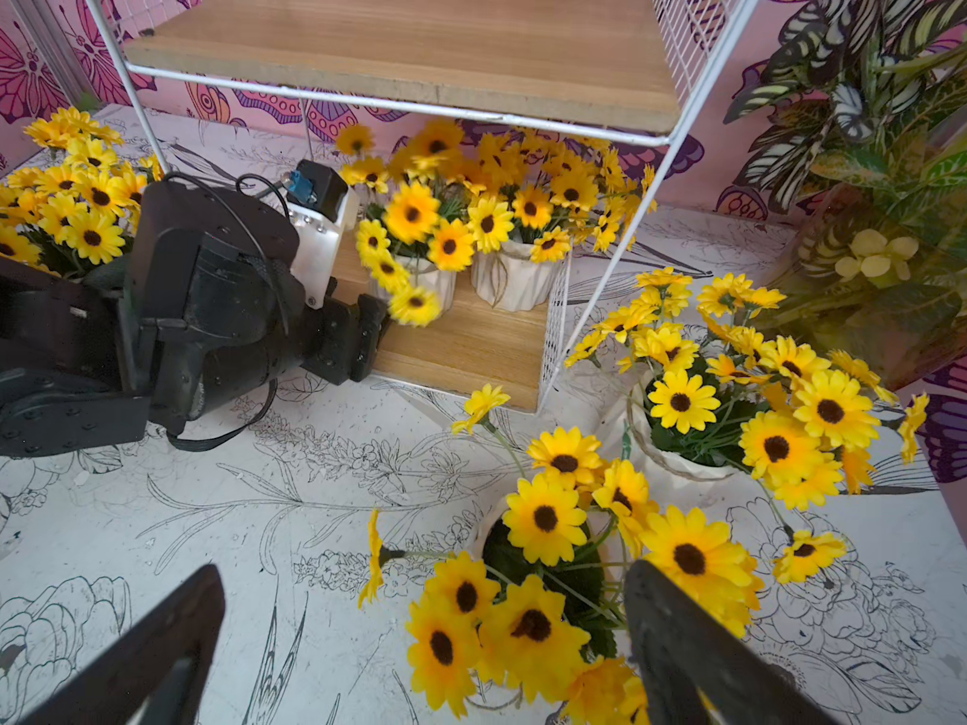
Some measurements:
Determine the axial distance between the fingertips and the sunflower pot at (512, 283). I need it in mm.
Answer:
About 334 millimetres
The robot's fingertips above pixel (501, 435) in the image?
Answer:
No
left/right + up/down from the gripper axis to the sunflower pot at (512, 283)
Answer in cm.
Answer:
Right by 8.6 centimetres, down by 3.3 centimetres
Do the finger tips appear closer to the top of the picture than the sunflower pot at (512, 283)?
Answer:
No
